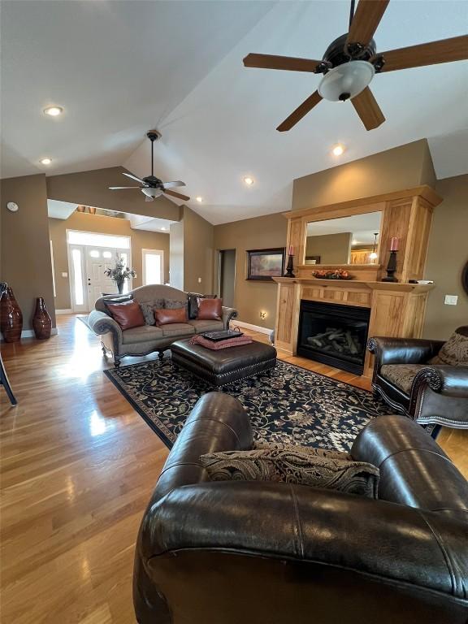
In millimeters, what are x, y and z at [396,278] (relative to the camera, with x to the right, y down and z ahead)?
(1946, -405, 3137)

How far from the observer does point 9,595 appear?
3.58ft

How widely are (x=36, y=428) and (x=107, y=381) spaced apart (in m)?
0.97

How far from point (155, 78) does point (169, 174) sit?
2.75 m

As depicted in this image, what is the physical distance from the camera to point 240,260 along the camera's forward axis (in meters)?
6.41

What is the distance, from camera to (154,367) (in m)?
3.54

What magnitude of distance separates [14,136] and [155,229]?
524cm

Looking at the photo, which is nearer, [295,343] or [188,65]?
[188,65]

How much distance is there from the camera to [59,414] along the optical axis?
93.2 inches

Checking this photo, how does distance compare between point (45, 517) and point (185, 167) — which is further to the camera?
point (185, 167)

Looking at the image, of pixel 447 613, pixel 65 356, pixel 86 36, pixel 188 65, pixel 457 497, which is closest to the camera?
pixel 447 613

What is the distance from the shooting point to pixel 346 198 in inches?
142

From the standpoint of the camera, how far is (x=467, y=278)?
10.2ft

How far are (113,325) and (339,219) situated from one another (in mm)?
3437

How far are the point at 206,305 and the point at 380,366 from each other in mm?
2910

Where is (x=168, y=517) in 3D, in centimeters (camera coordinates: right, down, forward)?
(-14, 44, 56)

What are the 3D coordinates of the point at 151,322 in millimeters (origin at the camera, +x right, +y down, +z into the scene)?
(-1333, 164, 4223)

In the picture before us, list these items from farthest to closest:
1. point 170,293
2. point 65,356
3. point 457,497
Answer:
point 170,293 > point 65,356 > point 457,497

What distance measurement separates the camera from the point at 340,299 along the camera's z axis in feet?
12.2

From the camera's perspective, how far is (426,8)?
6.49 feet

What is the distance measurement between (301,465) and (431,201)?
12.0 feet

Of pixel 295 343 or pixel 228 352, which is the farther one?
pixel 295 343

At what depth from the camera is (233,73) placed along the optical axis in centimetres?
285
